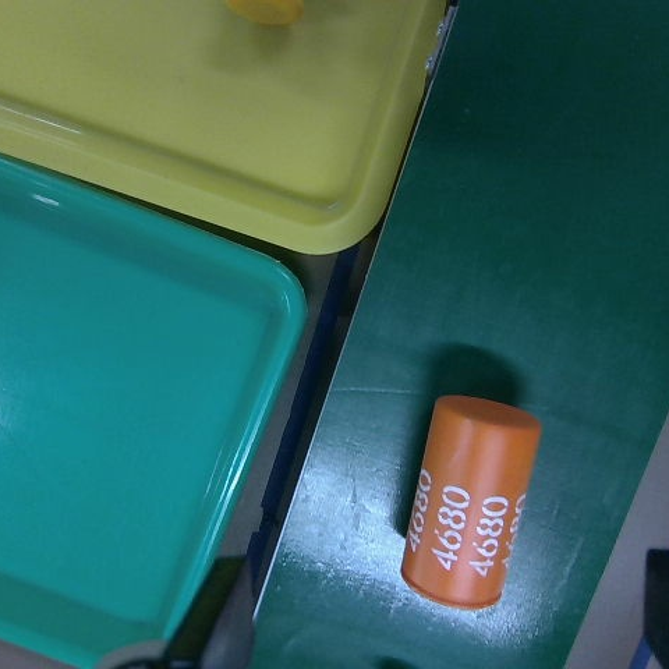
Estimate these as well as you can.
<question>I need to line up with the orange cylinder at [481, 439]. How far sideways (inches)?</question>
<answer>Around 0.8 in right.</answer>
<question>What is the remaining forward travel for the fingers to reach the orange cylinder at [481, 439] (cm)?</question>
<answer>9.8 cm or so.</answer>
